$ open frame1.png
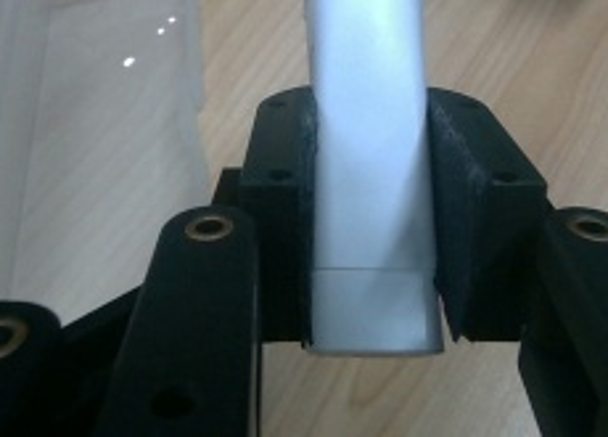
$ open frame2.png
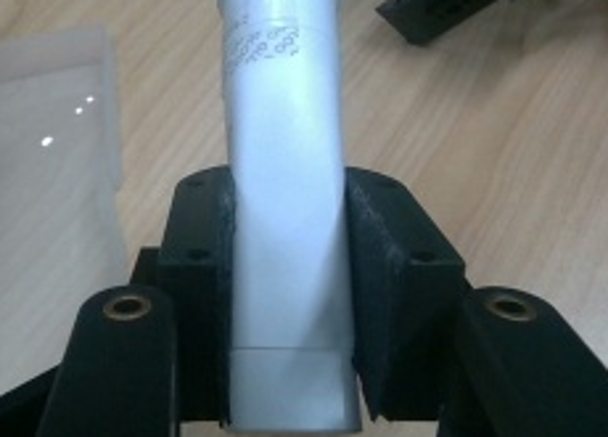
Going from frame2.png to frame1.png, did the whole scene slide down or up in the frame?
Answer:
up
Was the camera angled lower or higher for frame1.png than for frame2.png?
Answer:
lower
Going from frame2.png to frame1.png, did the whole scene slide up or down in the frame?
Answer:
up
